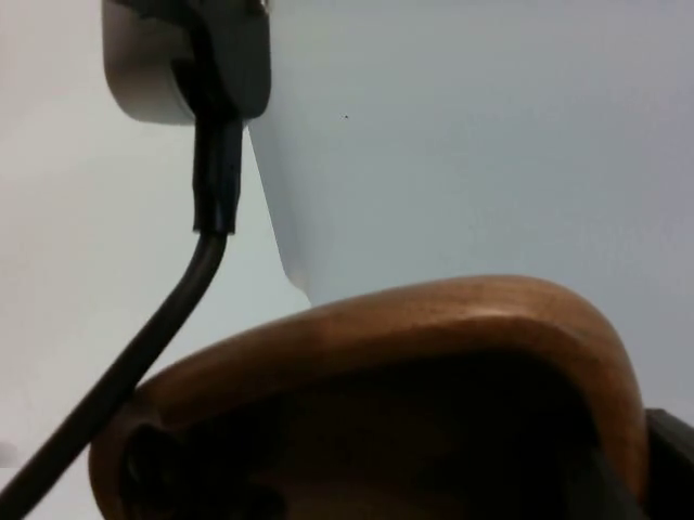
Input: Say which is more distant from the camera: the spot at <659, 205> or the spot at <29, 418>.
Output: The spot at <659, 205>
Input: Camera distance of the spot at <611, 490> (mm)?
Output: ~89 millimeters
Input: Which has the larger distance to the camera, the spot at <537, 51> or the spot at <363, 235>?
Output: The spot at <363, 235>
Input: How far off is the spot at <324, 290> from whoever took this picture (mm)?
Output: ~642 millimeters
